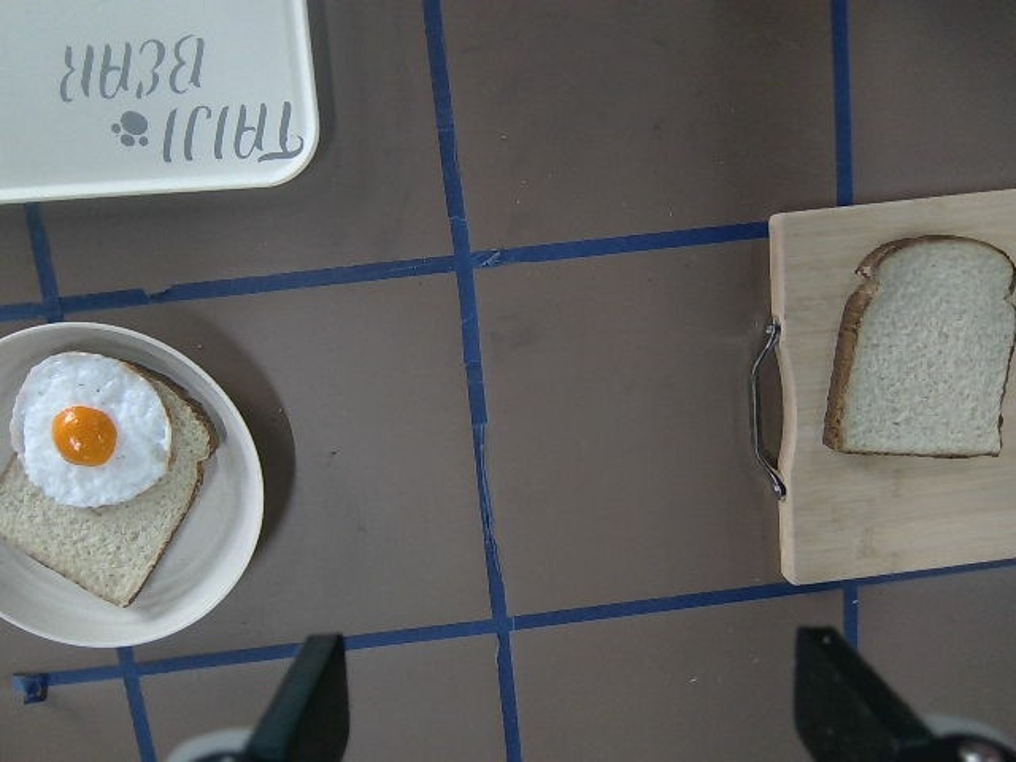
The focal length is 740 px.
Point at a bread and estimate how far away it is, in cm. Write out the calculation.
Position in the image: (929, 318)
Opposite edges: (910, 455), (938, 235)
Apparent size = √((938 − 910)² + (455 − 235)²) = 222 px
Real size ≈ 13.4 cm
Depth = focal length × real size / apparent size = 740 × 13.4 / 222 = 44.7 cm
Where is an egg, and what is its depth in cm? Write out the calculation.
Position in the image: (89, 421)
Opposite edges: (11, 430), (170, 430)
Apparent size = 170 − 11 = 159 px
Real size ≈ 9.1 cm
Depth = focal length × real size / apparent size = 740 × 9.1 / 159 = 42.4 cm
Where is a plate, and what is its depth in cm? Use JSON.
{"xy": [210, 551], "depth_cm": 46.1}
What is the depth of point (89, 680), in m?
0.482
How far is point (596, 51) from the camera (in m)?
0.431
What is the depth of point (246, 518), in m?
0.450
